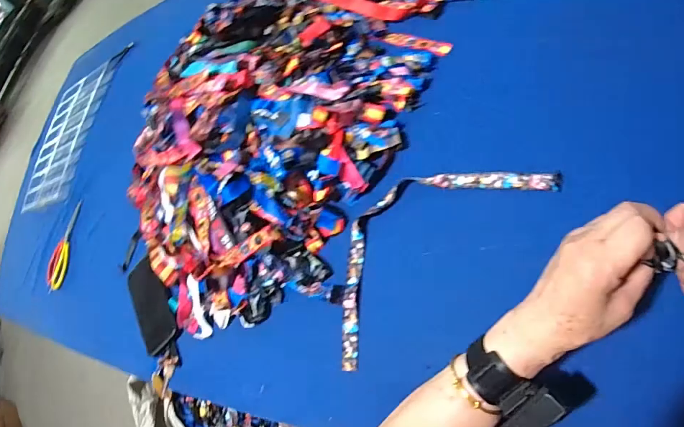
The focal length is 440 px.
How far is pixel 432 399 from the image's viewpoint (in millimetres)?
337

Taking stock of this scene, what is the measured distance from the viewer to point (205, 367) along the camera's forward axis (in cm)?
57.2

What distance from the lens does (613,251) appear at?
25.7 centimetres

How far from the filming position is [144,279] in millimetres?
673

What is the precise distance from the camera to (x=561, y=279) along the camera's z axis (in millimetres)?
285

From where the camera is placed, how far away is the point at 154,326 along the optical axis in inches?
24.81

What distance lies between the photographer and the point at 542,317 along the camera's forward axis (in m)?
0.296
